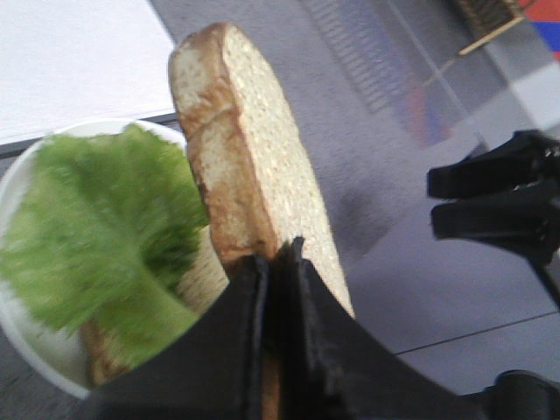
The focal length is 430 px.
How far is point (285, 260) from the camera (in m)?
0.116
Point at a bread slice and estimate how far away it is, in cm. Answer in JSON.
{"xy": [248, 157], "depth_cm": 11.2}
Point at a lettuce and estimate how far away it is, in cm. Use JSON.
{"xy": [100, 242], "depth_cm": 23.4}
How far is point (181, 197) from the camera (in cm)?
27.5
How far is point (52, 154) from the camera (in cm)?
24.5
